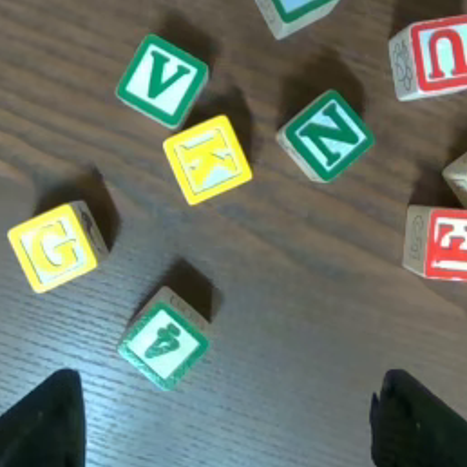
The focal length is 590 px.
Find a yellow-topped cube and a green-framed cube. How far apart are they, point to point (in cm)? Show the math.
Yellow-topped cube: at (203, 149), depth ≈ 25.0 cm
Green-framed cube: at (167, 76), depth ≈ 24.8 cm
Offset in the image plane ≈ 3.4 cm
Depth offset = 25.0 − 24.8 = 0.2 cm
Total distance = √(offset in the image plane² + depth offset²) = √(3.4² + 0.2²) = 3.4 cm
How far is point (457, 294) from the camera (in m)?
0.287
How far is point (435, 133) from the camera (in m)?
0.283
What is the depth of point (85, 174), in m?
0.279
